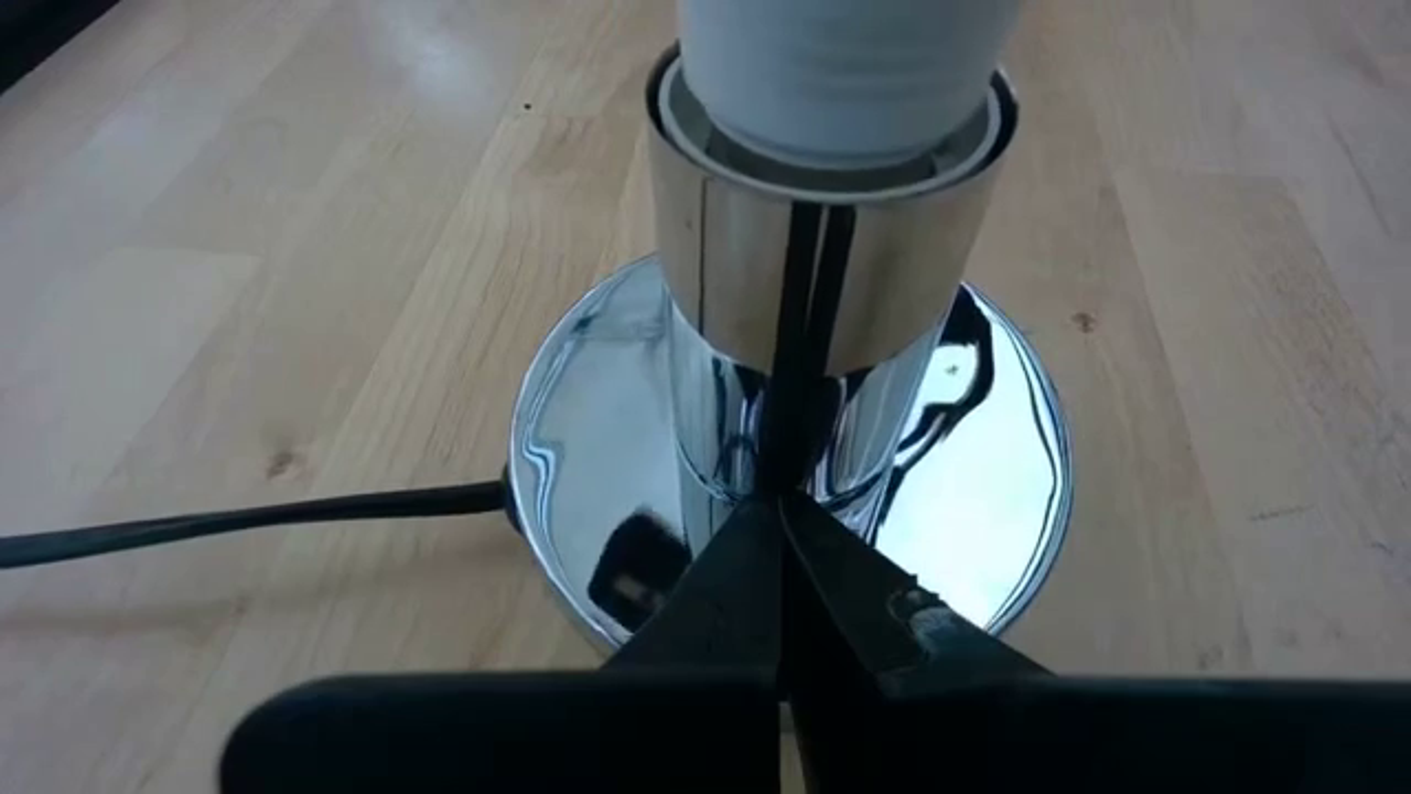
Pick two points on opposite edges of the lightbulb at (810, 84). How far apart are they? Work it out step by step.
Physical size: about 2.8 cm
Endpoints: (688, 84), (988, 84)
Size in the image = 988 - 688 = 300 px
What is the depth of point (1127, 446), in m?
0.14
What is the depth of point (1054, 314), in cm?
16.1
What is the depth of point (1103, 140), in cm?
19.6
